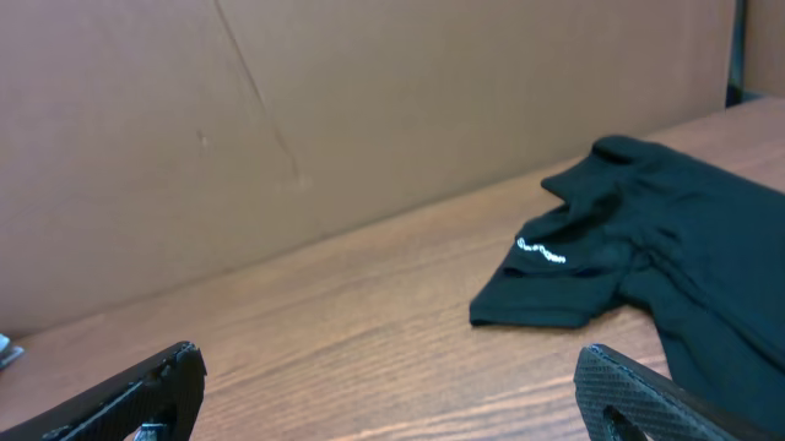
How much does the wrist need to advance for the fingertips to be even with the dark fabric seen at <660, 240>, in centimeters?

about 23.9 cm

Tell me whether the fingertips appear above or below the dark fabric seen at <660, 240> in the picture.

below

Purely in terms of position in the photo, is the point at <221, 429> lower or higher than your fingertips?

lower

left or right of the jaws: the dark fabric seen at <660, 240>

right

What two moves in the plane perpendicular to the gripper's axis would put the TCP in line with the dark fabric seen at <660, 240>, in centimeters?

23.8 cm right / 9.1 cm down

